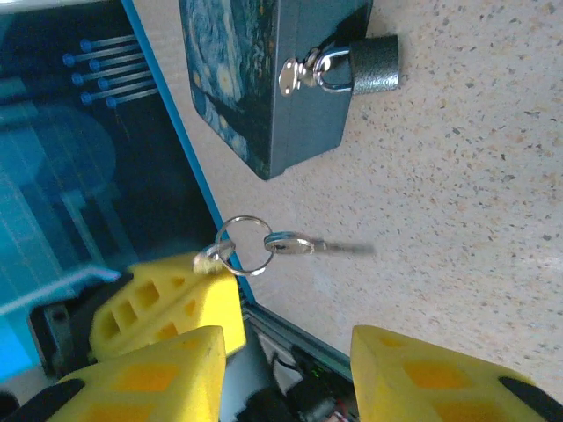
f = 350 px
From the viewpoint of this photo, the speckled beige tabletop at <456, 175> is 21.0 centimeters away.
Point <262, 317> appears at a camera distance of 72.1 centimeters.
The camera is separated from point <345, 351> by 44.8 centimeters.
